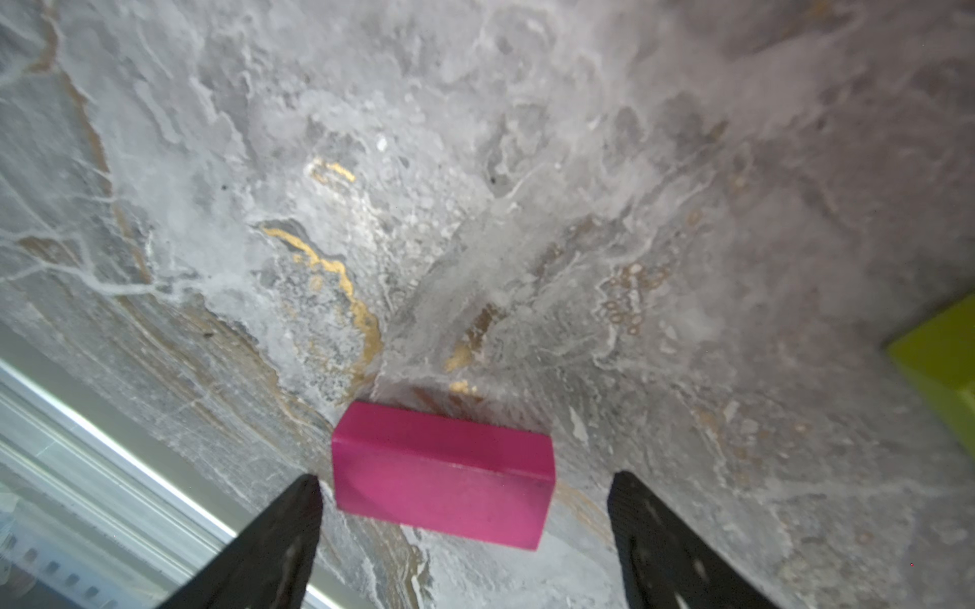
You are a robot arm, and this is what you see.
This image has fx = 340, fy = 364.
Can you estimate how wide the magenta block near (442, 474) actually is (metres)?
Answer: Approximately 0.031 metres
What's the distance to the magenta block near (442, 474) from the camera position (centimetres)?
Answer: Approximately 8.9 centimetres
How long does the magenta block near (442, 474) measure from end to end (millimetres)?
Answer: Approximately 59 millimetres
